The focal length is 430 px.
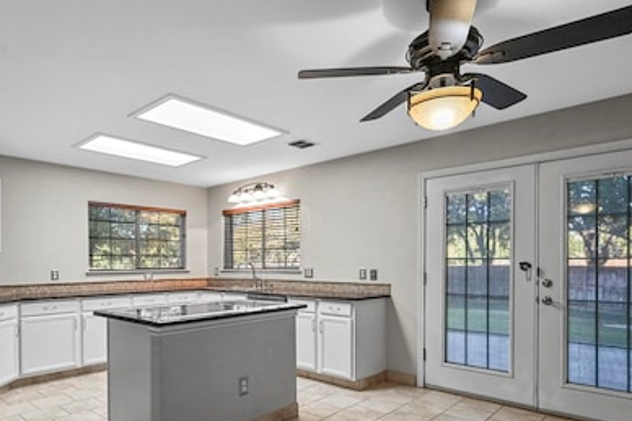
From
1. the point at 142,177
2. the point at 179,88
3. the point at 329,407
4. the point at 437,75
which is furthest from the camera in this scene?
the point at 142,177

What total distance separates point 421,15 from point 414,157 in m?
2.38

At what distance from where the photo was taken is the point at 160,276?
590 cm

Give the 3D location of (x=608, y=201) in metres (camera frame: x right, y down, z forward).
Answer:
(2.17, -0.03, 3.65)

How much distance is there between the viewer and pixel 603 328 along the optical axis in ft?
11.7

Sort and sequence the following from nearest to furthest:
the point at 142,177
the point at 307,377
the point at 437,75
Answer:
the point at 437,75 → the point at 307,377 → the point at 142,177

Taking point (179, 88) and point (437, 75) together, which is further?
point (179, 88)

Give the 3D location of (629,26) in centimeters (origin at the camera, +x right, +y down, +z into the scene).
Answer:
(111, -64, 185)

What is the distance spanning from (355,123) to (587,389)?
281cm

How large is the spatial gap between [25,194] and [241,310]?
131 inches

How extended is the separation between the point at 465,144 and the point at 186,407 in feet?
11.1

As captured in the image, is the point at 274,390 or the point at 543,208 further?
the point at 543,208

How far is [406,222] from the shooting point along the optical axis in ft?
15.2

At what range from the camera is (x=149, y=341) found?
2423 millimetres

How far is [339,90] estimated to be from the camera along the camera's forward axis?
322 centimetres

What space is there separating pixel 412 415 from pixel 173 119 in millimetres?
3147

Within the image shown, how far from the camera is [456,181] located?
4343mm

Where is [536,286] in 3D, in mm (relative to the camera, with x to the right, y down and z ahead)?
(1793, 660, 3828)

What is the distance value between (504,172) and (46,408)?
14.7 ft

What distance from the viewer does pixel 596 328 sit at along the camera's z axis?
11.7 ft

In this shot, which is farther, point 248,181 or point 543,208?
point 248,181

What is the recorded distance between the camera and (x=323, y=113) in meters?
3.67

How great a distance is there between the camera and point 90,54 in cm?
248
